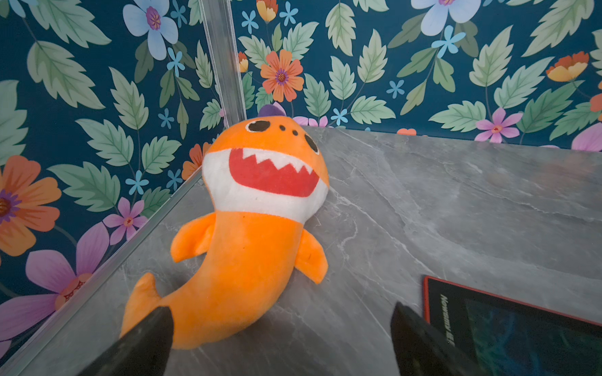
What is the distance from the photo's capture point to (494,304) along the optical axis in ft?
0.616

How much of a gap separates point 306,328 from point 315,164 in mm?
126

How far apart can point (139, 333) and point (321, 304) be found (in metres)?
0.143

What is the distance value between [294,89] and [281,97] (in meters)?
0.032

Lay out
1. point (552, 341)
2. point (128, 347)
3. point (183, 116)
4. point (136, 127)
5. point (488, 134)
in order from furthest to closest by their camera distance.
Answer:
point (488, 134)
point (183, 116)
point (136, 127)
point (552, 341)
point (128, 347)

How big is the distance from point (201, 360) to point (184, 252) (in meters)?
0.077

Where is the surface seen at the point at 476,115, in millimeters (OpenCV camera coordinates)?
(279, -109, 376)

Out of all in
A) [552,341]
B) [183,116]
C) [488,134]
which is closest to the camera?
[552,341]

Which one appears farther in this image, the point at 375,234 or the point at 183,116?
the point at 183,116

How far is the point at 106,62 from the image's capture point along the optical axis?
0.241 meters

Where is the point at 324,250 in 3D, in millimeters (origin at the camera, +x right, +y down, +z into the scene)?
(23, 59, 230)

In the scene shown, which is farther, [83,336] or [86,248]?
[86,248]

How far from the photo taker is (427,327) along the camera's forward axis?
0.078m

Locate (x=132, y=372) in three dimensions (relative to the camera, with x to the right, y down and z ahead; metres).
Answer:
(-0.053, 0.055, 0.070)

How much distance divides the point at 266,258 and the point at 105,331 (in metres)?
0.147

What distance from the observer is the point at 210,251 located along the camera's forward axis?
0.570ft

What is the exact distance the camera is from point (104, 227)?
262 millimetres

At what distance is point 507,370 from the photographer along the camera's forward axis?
0.157 metres

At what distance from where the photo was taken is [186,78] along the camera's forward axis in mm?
350

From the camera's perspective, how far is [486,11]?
0.311 metres

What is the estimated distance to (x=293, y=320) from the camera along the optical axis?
18.2 centimetres

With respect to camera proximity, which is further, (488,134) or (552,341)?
(488,134)

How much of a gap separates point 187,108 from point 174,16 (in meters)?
0.118
